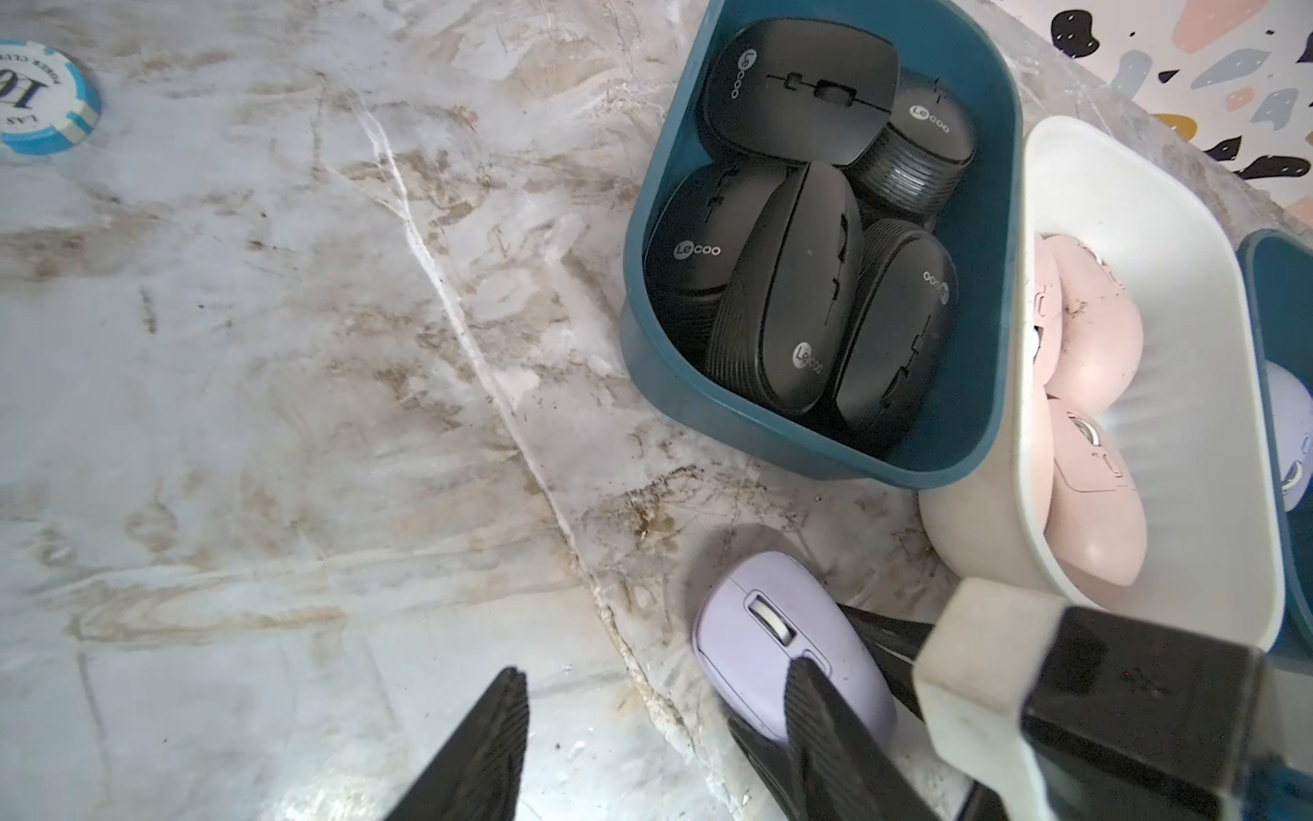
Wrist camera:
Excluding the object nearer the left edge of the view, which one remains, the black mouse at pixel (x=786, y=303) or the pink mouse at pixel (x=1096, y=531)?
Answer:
the pink mouse
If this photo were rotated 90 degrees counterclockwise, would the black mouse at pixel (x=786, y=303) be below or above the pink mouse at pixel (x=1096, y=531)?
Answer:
below
